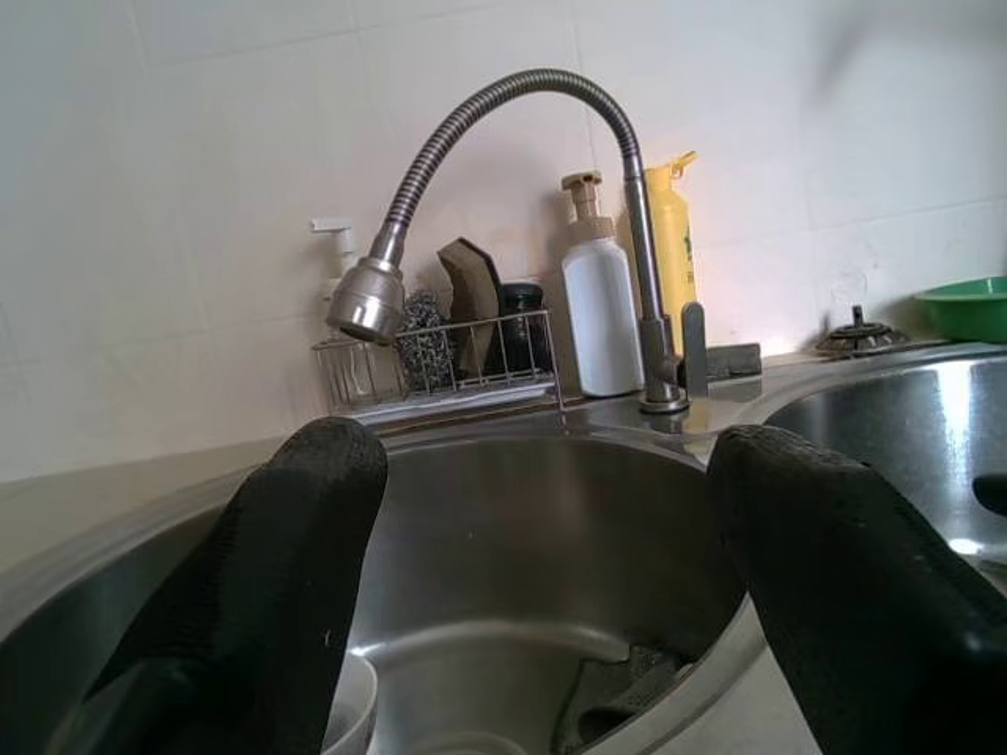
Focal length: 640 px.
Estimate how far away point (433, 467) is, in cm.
50.9
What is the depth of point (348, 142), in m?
0.566
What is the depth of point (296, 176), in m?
0.569
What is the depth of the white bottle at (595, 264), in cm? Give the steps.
Real size ≈ 18.6 cm
Edges: (582, 173), (615, 395)
Size in pixels = √((615 - 582)² + (395 - 173)²) = 224 px
Distance from the camera = focal length × real size / size in pixels = 640 × 18.6 / 224 = 53.1 cm
